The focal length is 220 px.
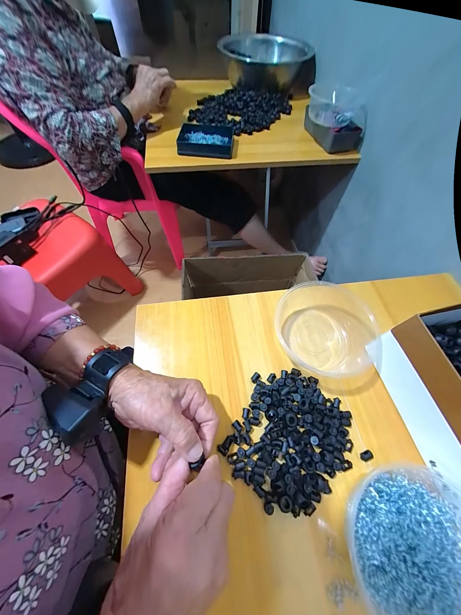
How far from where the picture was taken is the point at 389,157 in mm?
551

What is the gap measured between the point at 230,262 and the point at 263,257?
4.32 inches

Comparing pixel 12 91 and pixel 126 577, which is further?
pixel 12 91

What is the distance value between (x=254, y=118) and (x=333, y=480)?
35.32 inches

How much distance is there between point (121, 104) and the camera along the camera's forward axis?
572 millimetres

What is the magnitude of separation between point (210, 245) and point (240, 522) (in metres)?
0.953

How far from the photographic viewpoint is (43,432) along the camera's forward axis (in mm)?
212

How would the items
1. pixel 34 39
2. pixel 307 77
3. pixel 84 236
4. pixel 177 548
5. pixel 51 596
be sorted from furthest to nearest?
pixel 307 77, pixel 84 236, pixel 34 39, pixel 51 596, pixel 177 548

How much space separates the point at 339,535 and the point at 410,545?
0.065 metres

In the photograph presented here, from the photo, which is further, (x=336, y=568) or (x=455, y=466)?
(x=455, y=466)

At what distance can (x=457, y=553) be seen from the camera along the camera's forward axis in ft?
0.730

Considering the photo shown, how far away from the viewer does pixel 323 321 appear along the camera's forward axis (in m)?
0.377

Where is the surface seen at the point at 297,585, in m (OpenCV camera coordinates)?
(0.069, 0.284, 0.228)

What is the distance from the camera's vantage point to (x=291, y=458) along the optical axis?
273mm

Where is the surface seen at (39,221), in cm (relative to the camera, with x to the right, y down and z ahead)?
(-60.2, -27.0, 70.3)

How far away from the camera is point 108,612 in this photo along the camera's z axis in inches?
6.17

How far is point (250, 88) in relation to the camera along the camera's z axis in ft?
2.423

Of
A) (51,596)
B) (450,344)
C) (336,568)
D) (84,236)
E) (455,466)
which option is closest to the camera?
(51,596)

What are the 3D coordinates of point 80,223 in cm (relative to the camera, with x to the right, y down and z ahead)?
(-48.7, -27.2, 72.5)

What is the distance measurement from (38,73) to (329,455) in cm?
87.4

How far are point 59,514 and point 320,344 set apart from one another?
1.210ft

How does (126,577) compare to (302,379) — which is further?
(302,379)

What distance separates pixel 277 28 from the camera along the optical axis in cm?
104.2
